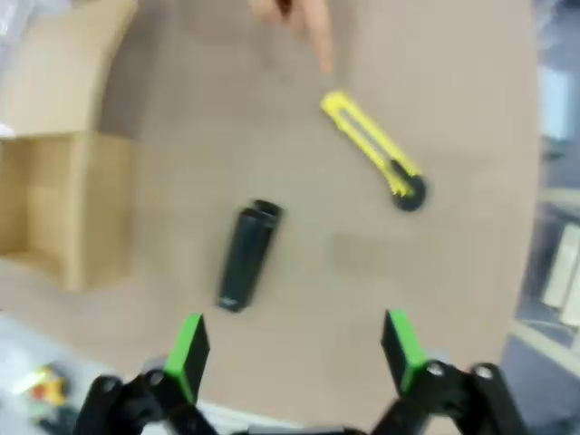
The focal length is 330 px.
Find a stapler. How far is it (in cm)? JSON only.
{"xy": [246, 255], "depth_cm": 31.1}
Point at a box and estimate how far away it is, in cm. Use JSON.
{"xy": [54, 181], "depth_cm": 41.4}
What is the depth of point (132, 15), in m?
0.368
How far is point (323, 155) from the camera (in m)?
0.335
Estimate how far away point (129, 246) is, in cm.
39.1
